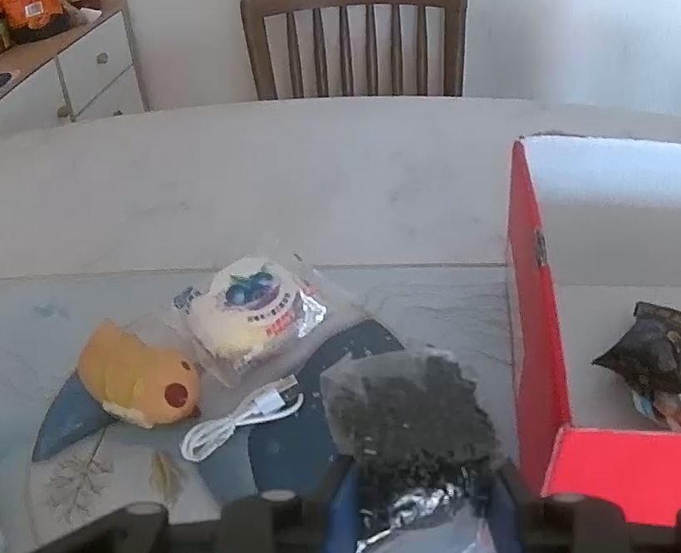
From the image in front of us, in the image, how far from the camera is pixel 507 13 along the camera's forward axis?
119.1cm

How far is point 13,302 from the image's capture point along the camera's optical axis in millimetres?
465

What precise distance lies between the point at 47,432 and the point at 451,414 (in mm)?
310

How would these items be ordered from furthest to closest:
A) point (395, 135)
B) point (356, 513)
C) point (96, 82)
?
1. point (96, 82)
2. point (395, 135)
3. point (356, 513)

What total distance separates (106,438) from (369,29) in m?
1.11

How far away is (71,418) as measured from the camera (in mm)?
361

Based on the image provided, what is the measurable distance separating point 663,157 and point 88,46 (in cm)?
114.3

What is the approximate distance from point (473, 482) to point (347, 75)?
1.28m

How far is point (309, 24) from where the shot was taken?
1.25 metres

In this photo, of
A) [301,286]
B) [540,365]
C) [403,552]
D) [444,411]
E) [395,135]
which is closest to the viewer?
[444,411]

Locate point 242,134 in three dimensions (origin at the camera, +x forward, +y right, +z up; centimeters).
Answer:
(63.8, -10.6, 15.0)

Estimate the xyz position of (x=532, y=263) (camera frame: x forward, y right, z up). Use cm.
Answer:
(28.0, 9.0, 0.7)

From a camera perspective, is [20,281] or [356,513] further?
[20,281]

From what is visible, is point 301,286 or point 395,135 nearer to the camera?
point 301,286

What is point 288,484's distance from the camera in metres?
0.31

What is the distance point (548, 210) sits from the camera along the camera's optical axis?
0.37m

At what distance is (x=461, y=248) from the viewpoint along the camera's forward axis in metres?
0.45

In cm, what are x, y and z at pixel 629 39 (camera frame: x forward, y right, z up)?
(117.4, 61.2, 53.4)

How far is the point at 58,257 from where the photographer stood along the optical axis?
1.657 ft

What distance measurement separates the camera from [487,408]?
0.33 metres

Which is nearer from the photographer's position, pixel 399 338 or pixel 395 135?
pixel 399 338

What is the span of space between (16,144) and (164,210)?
361 millimetres

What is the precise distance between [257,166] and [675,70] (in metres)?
1.09
